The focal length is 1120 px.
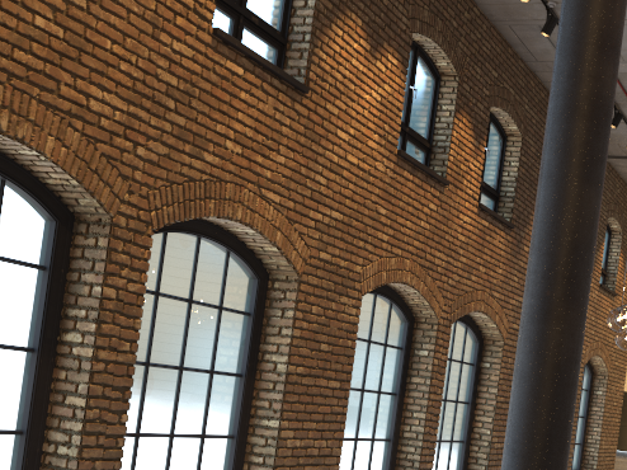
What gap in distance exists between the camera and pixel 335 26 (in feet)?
35.3

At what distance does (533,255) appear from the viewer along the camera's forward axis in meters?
6.38

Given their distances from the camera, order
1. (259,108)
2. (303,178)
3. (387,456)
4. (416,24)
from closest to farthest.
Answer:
(259,108) < (303,178) < (416,24) < (387,456)

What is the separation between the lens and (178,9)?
8.45 meters

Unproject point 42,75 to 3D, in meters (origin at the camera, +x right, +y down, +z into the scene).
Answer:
(-1.67, -0.97, 7.22)

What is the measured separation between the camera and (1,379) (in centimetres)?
751

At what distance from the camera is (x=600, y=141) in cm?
638

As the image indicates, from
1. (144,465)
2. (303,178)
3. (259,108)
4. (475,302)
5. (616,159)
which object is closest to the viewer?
(144,465)

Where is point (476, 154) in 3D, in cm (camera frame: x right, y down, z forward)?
(211, -103, 1456)

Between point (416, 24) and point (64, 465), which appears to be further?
point (416, 24)

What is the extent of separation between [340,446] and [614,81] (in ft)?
19.7

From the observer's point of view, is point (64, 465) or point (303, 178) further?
point (303, 178)

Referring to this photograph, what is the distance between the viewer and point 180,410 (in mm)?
9427

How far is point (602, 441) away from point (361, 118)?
1408 cm

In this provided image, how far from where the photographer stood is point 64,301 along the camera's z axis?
7931mm

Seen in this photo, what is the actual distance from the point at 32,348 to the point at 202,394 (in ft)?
7.43

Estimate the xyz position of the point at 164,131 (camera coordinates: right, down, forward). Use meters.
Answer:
(-1.08, -0.74, 8.40)

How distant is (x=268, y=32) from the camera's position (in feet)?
33.1

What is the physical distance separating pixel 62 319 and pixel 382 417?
618 centimetres

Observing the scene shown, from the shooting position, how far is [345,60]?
10996 mm

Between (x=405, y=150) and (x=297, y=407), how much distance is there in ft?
12.6

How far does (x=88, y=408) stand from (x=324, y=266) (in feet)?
11.8
